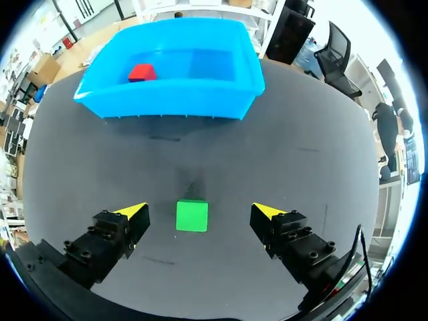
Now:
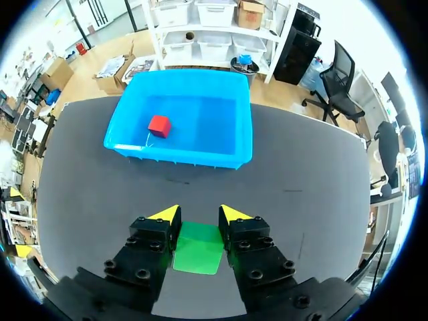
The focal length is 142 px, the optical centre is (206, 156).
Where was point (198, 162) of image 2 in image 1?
[190, 110]
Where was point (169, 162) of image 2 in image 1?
[154, 117]
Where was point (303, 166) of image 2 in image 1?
[315, 123]
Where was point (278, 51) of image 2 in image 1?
[271, 30]
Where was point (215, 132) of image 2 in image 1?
[211, 79]
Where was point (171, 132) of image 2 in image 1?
hidden
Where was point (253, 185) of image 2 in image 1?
[264, 140]
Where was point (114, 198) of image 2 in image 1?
[87, 171]
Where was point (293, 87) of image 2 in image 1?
[286, 66]
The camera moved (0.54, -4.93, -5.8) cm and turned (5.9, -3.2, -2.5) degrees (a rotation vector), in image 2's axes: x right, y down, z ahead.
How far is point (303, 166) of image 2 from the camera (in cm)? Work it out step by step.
In image 1: (315, 123)
Lens distortion: too large to triangulate
Depth ≈ 23.7 cm
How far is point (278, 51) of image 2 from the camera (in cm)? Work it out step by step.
In image 1: (271, 30)
Lens distortion: too large to triangulate
Depth ≈ 86.0 cm
